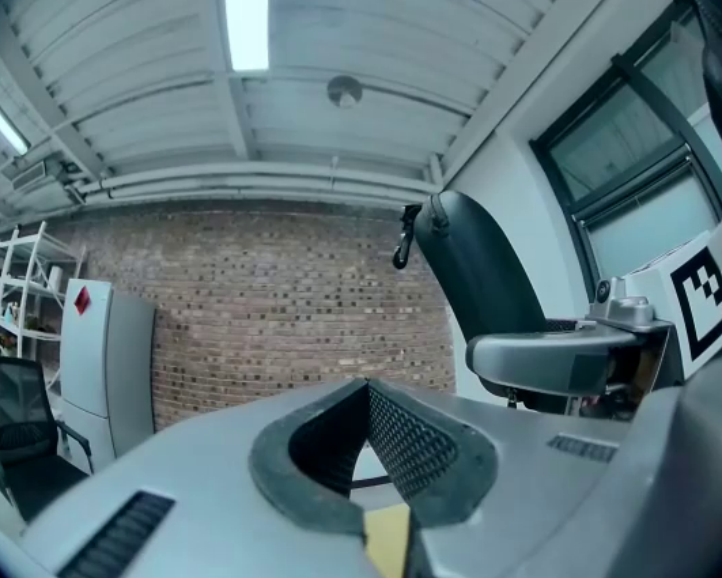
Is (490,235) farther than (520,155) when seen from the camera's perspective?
No

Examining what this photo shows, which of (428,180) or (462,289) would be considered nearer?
(462,289)

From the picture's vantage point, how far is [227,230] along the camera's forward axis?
1.57 meters

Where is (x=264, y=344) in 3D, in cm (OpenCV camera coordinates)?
(-73.1, 42.8, 145.9)

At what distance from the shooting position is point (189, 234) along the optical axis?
4.870 feet

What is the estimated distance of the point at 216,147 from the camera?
1.40m

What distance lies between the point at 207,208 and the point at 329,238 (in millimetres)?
1203

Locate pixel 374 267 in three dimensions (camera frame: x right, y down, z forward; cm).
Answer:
(12.0, -19.2, 179.0)

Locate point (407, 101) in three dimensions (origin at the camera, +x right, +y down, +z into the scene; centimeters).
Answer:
(33.4, -137.0, 114.5)

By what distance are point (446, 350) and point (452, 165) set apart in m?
1.66

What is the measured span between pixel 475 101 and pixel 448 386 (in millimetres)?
2370

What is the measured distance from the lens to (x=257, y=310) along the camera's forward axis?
1.50m

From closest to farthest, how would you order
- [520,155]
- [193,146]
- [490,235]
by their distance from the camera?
[490,235]
[520,155]
[193,146]

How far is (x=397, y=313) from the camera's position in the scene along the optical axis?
1.74 meters

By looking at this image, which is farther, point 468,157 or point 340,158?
point 340,158

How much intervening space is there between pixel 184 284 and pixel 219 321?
458 millimetres

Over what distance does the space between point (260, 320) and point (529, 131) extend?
247.3 centimetres

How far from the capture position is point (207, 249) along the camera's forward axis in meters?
1.50

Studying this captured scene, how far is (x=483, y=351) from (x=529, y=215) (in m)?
1.38

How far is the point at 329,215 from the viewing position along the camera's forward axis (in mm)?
1810

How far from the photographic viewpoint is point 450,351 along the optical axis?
176.3cm

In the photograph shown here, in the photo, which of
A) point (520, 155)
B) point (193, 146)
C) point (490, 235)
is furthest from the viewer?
point (193, 146)

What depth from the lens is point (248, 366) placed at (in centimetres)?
139.5
